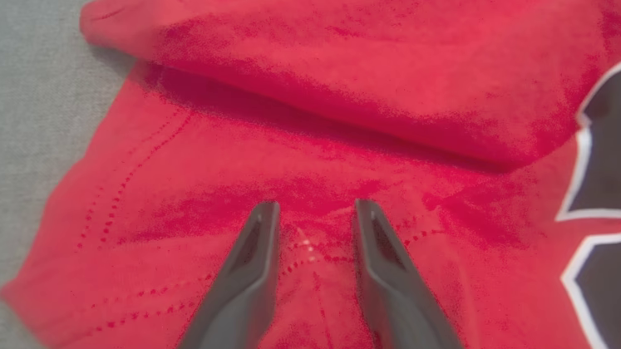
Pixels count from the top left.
> If I'm looking through this camera, how far away is the point at (20,183)? (in meters) Use a full sentence.
Seen from the camera, the point at (20,183) lies at a depth of 0.116 m.
> Range to the point at (11,115)? (in meters) Use a full sentence.
The z-distance from the camera to the point at (11,115) is 0.132 m.
> Estimate the real-world distance between the point at (53,21) and the point at (20,183). (in meters) Use a full sentence.
As the crow flies, the point at (53,21) to the point at (20,183) is 0.082 m.
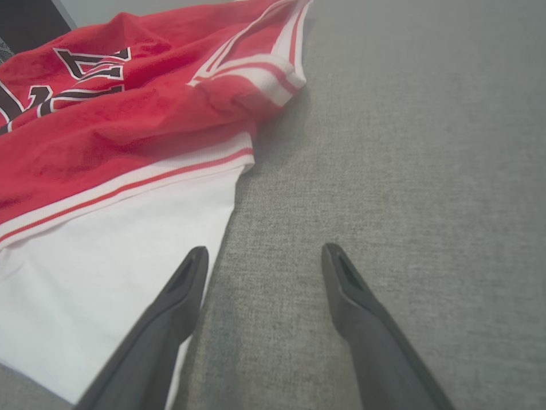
> If I'm looking through this camera, how far away is the point at (6,209)? (in meters) Use a full sentence.
Seen from the camera, the point at (6,209) lies at a depth of 0.158 m.
> Range to the sleeve at (113,257)? (in meters) Use a full sentence.
The z-distance from the camera to the sleeve at (113,257) is 0.122 m.
> Estimate the real-world distance between the sleeve at (113,257) and the point at (6,209). (in meters) Use a full sentence.
As the crow flies, the sleeve at (113,257) to the point at (6,209) is 0.097 m.
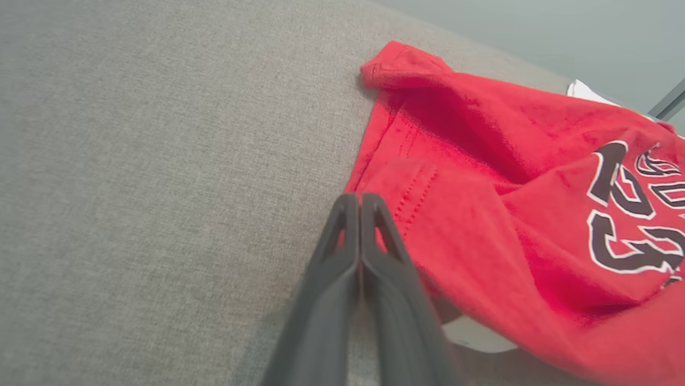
> If I'm looking through this camera, how far away is the point at (194,241)? (in meters) Use a full sentence.
Seen from the camera, the point at (194,241) lies at a depth of 0.153 m.
> Range to the point at (145,247)? (in meters) Use a full sentence.
The z-distance from the camera to the point at (145,247) is 0.147 m.
> Estimate the real-world distance between the point at (217,204) and the point at (537,204). (in meters) Use a full sentence.
As the crow flies, the point at (217,204) to the point at (537,204) is 0.159 m.
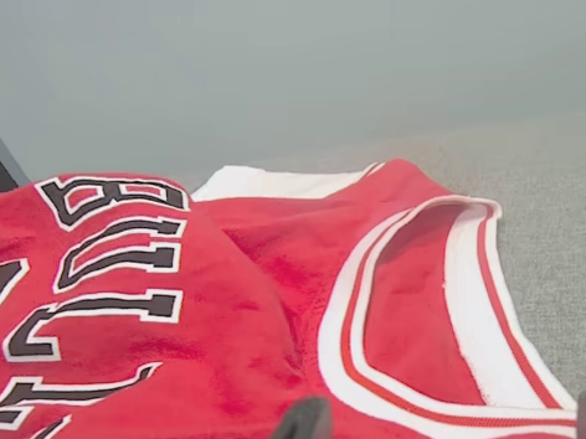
> If I'm looking through this camera, how far away is the collar at (458,357)? (in meters) Use a full sentence.
Seen from the camera, the collar at (458,357) lies at a depth of 0.180 m.
> Range to the point at (281,375)? (in meters) Use a full sentence.
The z-distance from the camera to the point at (281,375) is 0.191 m.
> Estimate the real-world distance between the collar at (458,357) and the point at (297,393). (in meters) Use a full sentence.
As the crow flies, the collar at (458,357) to the point at (297,393) is 0.051 m.
